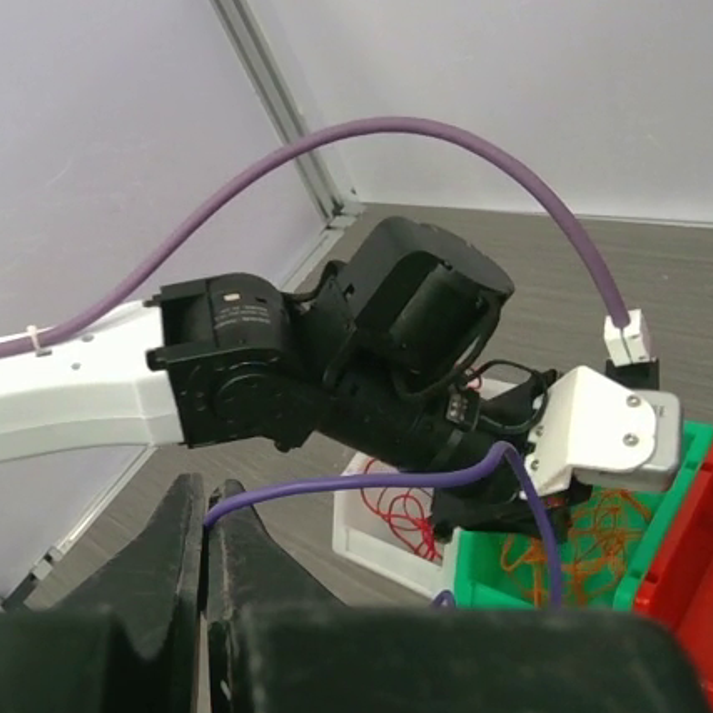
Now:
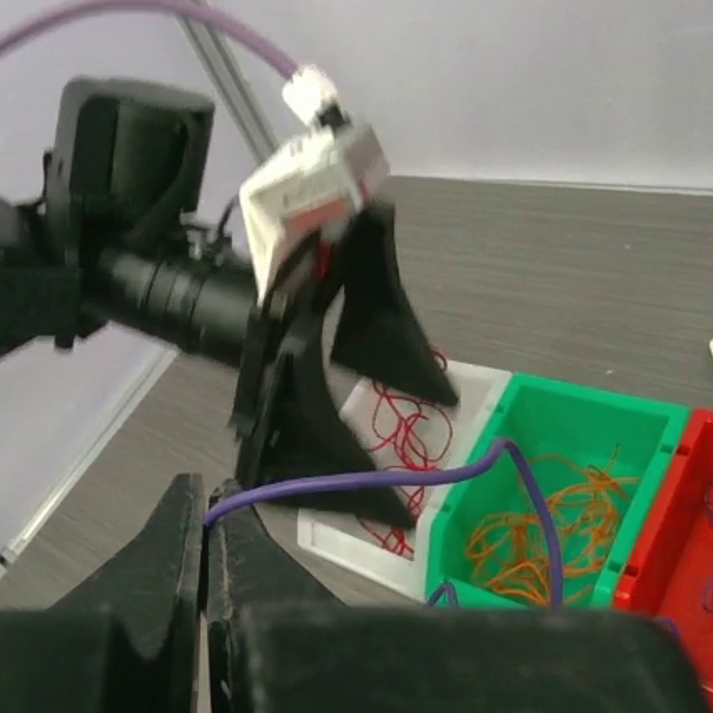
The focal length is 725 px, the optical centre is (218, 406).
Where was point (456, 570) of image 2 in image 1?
[486, 577]
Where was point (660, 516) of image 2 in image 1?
[682, 528]
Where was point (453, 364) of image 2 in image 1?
[488, 383]
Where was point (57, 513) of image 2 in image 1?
[104, 515]
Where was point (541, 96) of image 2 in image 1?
[584, 132]
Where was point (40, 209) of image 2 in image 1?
moved
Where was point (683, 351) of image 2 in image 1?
out of view
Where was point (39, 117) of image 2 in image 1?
[106, 144]
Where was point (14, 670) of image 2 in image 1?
on the gripper
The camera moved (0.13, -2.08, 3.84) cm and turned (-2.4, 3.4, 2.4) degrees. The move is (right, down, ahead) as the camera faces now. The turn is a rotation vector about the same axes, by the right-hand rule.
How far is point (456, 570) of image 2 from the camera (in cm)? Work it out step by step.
In image 1: (486, 577)
Lens distortion: small
With the camera's turn undone = (486, 577) rotated by (2.4, -3.4, -2.4) degrees = (442, 532)
Parallax in y = 532 - 570 = -38 px
Pixels from centre = 532 - 406 = 126 px
Depth = (focal length * move down - pixels from centre * move ahead) / parallax = (725 * (-2.08) - 126 * 3.84) / (-38) = (-1508 - 483.84) / (-38) = -1991.84 / (-38) = 52.4 cm
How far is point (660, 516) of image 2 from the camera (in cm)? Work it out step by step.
In image 1: (682, 528)
Lens distortion: small
With the camera's turn undone = (682, 528) rotated by (2.4, -3.4, -2.4) degrees = (625, 475)
Parallax in y = 475 - 516 = -41 px
Pixels from centre = 475 - 406 = 69 px
Depth = (focal length * move down - pixels from centre * move ahead) / parallax = (725 * (-2.08) - 69 * 3.84) / (-41) = (-1508 - 264.96) / (-41) = -1772.96 / (-41) = 43.2 cm
